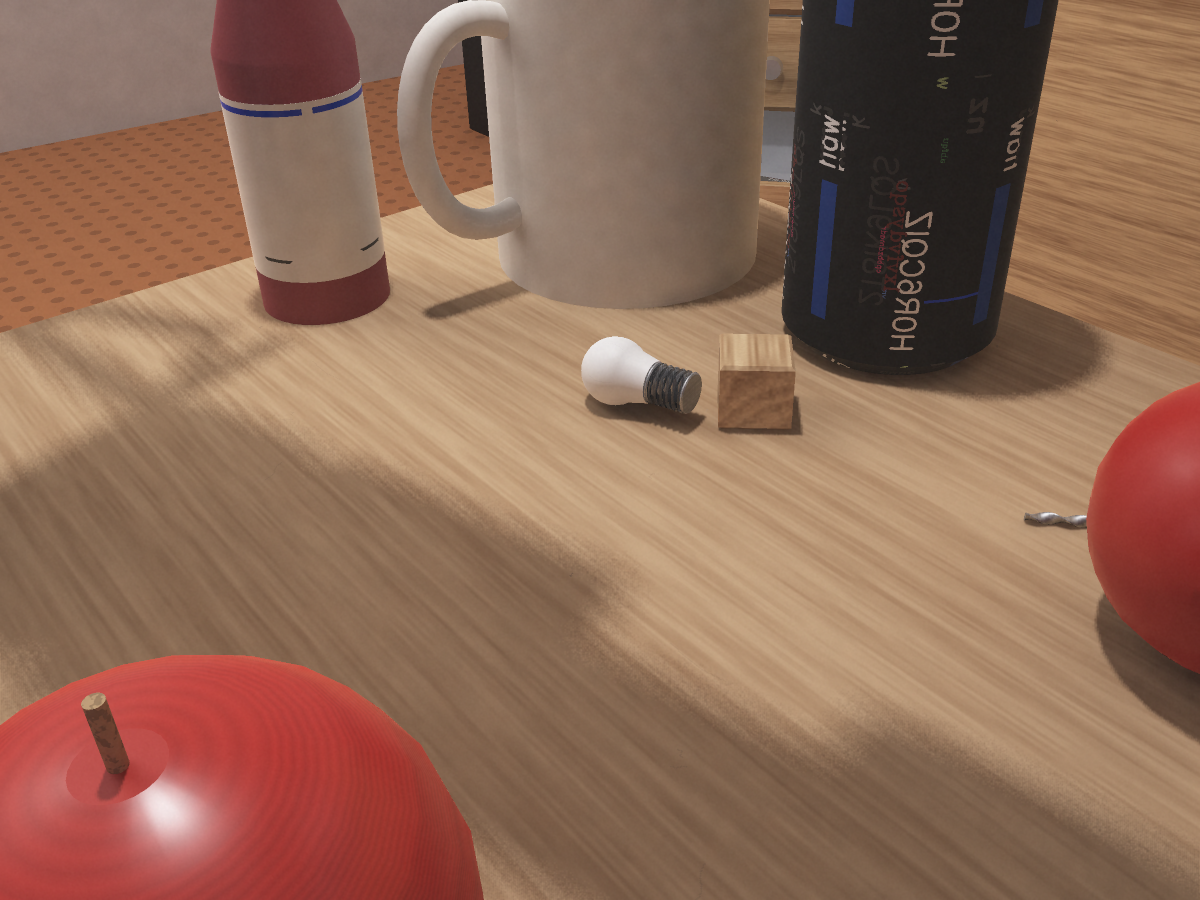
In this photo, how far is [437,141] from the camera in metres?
2.423

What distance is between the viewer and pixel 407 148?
13.46 inches

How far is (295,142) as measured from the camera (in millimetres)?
338

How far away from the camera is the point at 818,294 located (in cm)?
32.8

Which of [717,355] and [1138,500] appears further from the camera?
[717,355]

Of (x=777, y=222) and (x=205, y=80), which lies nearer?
(x=777, y=222)

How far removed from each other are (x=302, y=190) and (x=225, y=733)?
0.799 ft

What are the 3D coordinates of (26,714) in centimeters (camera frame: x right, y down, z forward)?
(-7.1, 3.3, 14.3)

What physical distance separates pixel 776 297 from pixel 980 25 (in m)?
0.120

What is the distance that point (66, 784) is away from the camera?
0.127 metres

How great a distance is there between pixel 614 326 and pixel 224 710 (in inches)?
9.56

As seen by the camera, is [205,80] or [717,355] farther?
[205,80]

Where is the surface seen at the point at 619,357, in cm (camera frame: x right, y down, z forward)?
(0.5, -2.5, 31.3)

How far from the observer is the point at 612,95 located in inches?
13.25

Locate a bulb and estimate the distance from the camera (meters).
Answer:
(637, 377), 0.312 meters

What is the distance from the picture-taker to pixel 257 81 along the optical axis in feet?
1.077

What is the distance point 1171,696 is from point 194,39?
8.848ft

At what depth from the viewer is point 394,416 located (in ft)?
1.062
